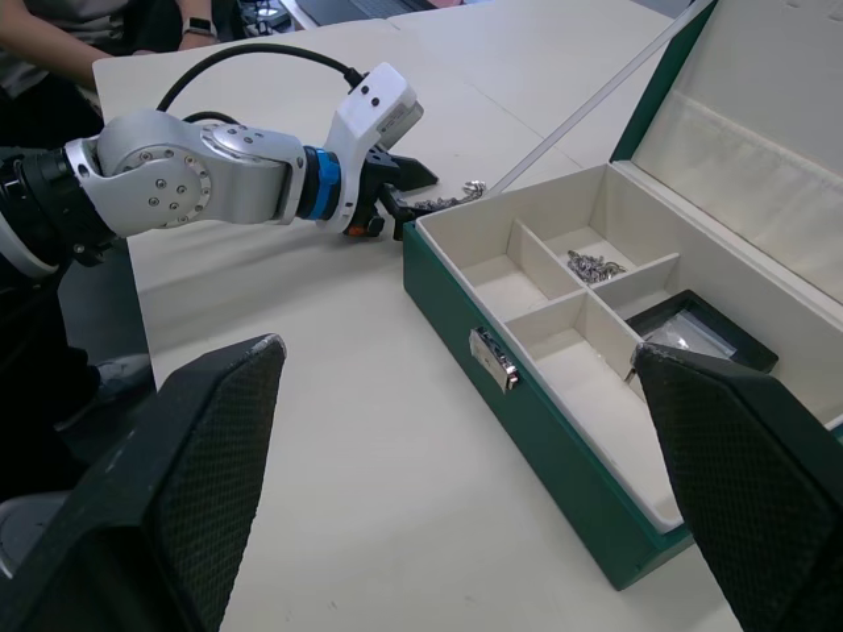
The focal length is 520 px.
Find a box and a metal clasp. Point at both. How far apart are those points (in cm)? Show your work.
Box: pixel (715, 200), depth ~ 33.7 cm
Metal clasp: pixel (488, 352), depth ~ 26.4 cm
Gap in the image plane ~ 18.5 cm
Depth gap = 33.7 - 26.4 = 7.3 cm
Total distance = sqrt(gap in the image plane**2 + depth gap**2) = sqrt(18.5**2 + 7.3**2) = 19.9 cm
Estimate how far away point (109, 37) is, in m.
1.10
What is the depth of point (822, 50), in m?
0.28
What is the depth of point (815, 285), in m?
0.29
